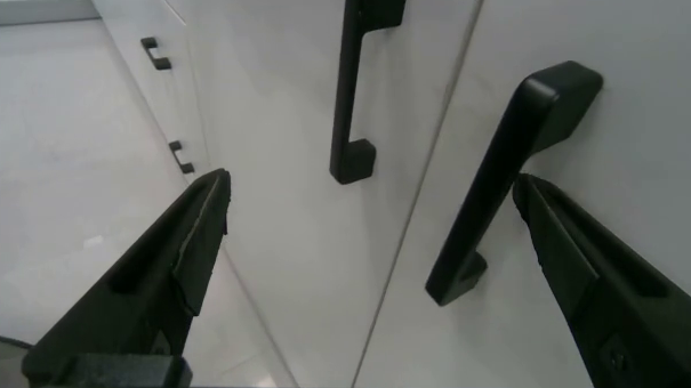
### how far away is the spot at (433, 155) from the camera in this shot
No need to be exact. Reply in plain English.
About 15 centimetres from the camera.

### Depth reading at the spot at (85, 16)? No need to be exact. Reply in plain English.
163 centimetres or so.

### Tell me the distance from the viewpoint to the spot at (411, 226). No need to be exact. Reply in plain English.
Approximately 18 centimetres.

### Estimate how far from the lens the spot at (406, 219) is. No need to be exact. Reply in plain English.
Roughly 18 centimetres from the viewpoint.

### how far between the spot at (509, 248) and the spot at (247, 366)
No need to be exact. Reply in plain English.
My estimate is 68 centimetres.

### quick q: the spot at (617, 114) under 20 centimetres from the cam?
Yes.

